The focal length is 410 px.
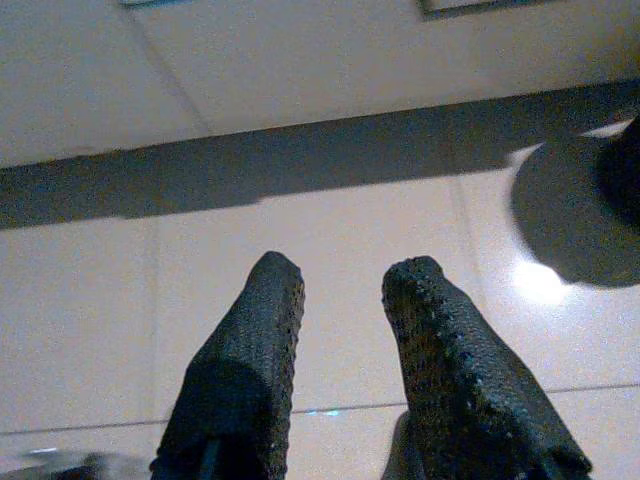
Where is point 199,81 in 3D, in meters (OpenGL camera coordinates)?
(-0.175, 0.229, -0.589)

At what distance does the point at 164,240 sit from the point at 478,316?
768 millimetres

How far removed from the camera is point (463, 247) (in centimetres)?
69.6

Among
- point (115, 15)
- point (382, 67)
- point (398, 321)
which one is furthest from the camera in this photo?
point (382, 67)

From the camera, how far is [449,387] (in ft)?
0.213

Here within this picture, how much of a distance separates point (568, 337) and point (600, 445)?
0.492 feet

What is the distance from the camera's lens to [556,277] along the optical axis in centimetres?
65.7

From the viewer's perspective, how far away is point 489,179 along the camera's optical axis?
73.1 centimetres

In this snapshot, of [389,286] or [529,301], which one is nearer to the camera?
[389,286]

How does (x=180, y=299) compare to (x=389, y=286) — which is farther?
(x=180, y=299)

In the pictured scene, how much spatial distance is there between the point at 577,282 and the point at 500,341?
70.4 centimetres

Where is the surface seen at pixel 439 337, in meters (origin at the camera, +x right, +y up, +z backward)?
(0.021, -0.017, -0.068)

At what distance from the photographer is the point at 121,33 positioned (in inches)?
19.48

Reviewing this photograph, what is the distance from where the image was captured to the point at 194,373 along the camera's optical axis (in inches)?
2.50

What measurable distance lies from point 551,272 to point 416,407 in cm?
68.7

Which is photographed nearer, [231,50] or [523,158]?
[231,50]

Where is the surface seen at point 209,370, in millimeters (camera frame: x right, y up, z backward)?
(-17, -21, -62)

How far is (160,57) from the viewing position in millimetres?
537

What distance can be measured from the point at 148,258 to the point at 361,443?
0.499 meters

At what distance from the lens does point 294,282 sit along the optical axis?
88mm

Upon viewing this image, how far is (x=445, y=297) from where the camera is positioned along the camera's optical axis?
7.3 cm

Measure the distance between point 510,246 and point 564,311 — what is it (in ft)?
0.427

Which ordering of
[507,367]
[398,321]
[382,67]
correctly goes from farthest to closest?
[382,67] > [398,321] > [507,367]
